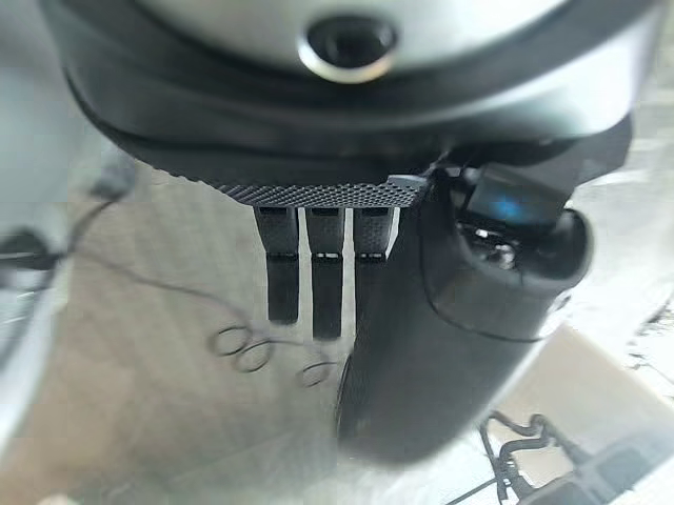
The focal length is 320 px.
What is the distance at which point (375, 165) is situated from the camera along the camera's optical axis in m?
0.063

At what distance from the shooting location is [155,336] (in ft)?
2.679

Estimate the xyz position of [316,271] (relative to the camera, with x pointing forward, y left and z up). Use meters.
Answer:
(0.151, 0.018, -0.003)

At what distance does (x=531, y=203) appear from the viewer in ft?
0.197

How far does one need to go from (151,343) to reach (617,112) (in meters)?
0.982

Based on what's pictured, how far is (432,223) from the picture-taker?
0.215ft

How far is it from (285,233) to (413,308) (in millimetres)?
74

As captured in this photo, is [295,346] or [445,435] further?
[295,346]

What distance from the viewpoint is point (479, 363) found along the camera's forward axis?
0.073m

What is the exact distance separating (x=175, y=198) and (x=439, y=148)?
74.0 cm

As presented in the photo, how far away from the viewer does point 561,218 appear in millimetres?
63

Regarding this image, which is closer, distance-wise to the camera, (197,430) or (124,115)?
(124,115)

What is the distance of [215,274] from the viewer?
0.803 m

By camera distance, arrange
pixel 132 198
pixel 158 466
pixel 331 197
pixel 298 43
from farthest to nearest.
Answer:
pixel 158 466 → pixel 132 198 → pixel 331 197 → pixel 298 43

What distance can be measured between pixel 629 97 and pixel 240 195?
83 millimetres

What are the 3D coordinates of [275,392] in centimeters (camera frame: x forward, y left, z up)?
(112.1, 27.7, -44.8)

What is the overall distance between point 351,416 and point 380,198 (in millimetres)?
63

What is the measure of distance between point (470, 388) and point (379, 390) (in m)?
0.023

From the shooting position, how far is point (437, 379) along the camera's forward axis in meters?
0.078

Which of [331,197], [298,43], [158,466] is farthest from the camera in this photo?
[158,466]

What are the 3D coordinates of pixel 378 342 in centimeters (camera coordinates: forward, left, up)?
(8.2, -0.6, -2.0)

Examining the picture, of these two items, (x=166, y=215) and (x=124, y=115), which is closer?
(x=124, y=115)

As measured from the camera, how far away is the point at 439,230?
0.210ft
